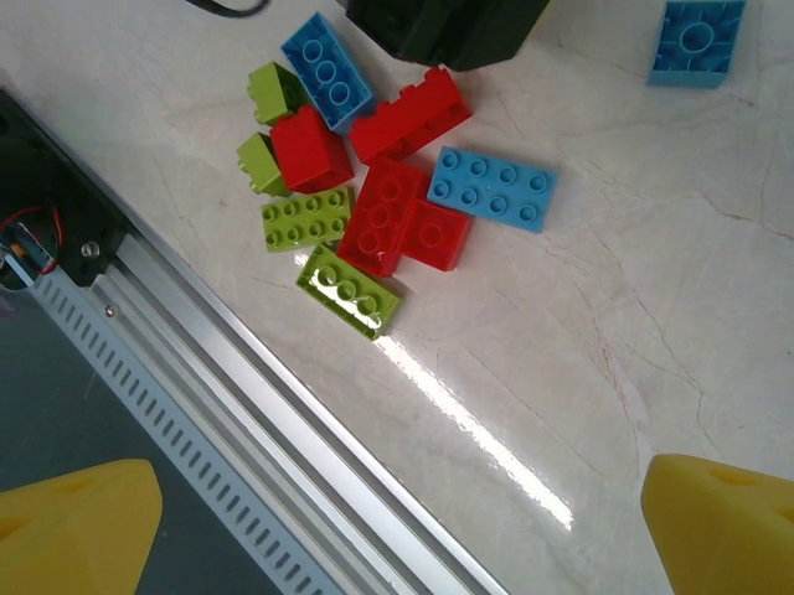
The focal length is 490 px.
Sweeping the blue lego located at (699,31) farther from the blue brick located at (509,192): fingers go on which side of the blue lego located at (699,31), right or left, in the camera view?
left
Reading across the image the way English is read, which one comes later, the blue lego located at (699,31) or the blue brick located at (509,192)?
the blue lego
